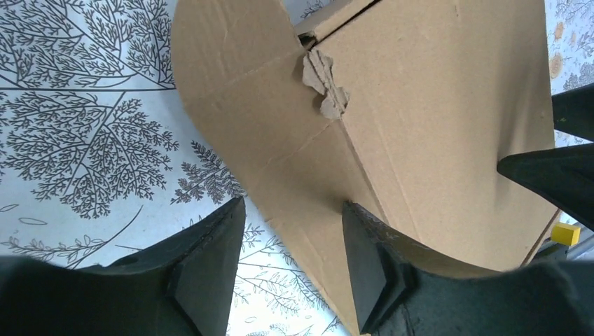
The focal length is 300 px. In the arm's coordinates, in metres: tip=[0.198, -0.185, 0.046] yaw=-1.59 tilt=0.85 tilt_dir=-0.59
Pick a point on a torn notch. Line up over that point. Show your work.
Torn notch: at (324, 87)
Spot straight below the gripper: (293, 209)
Gap right in the picture ≈ 0.000 m
Gap up in the picture ≈ 0.057 m
Picture right, in the arm's axes = (cos(yaw), sin(yaw)) = (cos(-1.59), sin(-1.59)) = (-0.019, -1.000)
Picture up, in the arm's axes = (-sin(yaw), cos(yaw)) = (1.000, -0.019)
Move = gap right × picture right + gap up × picture up = 0.000 × (-0.019, -1.000) + 0.057 × (1.000, -0.019) = (0.057, -0.001) m
New position = tip + move = (0.198, -0.185) + (0.057, -0.001) = (0.255, -0.186) m
Distance to move = √(0.057² + (-0.001)²) = 0.057 m
Lined up before moving (within 0.02 m)? 0.057 ≥ 0.02, so no
